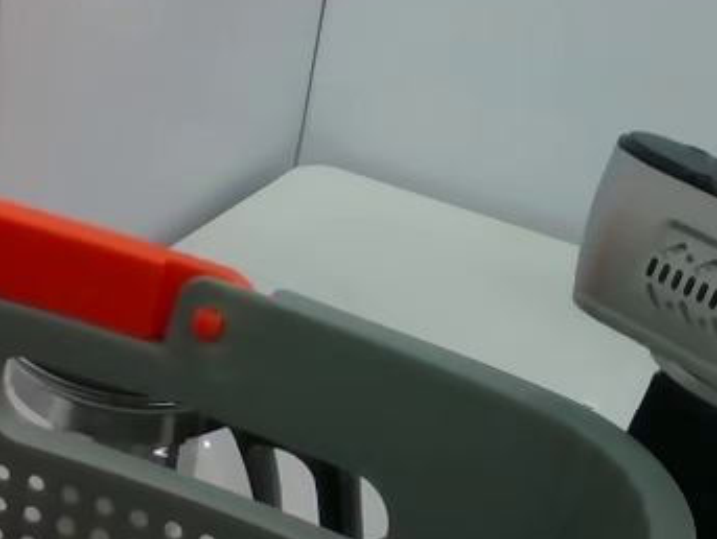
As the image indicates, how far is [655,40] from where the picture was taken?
2.735 ft

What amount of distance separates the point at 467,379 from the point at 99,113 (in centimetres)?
39.6

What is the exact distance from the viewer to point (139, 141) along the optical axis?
70.4 centimetres

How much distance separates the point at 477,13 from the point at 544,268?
182 millimetres

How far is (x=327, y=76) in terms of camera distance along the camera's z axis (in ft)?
3.027

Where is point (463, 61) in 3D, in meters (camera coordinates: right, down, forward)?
(0.073, -0.146, 0.884)

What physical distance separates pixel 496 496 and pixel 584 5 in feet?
1.947

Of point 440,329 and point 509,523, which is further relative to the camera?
point 440,329

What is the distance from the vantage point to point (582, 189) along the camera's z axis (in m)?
0.892

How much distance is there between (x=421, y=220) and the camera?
87.6 centimetres

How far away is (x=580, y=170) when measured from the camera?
887mm

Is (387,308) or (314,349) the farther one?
(387,308)

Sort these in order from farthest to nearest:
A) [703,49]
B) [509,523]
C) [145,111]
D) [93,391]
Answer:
1. [703,49]
2. [145,111]
3. [93,391]
4. [509,523]

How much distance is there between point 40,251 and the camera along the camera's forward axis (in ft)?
1.090

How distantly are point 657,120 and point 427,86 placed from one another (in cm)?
16.3

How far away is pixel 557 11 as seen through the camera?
84.8 centimetres

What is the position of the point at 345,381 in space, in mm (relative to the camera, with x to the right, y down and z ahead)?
(-3, 28, 315)

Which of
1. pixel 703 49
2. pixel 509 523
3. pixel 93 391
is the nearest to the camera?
pixel 509 523

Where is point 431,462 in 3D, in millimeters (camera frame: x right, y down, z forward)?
(18, 47, 312)

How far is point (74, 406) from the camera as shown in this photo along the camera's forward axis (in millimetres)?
411

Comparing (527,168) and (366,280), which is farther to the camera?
(527,168)

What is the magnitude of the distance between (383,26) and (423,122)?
0.074 metres

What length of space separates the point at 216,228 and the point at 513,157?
22.9 centimetres
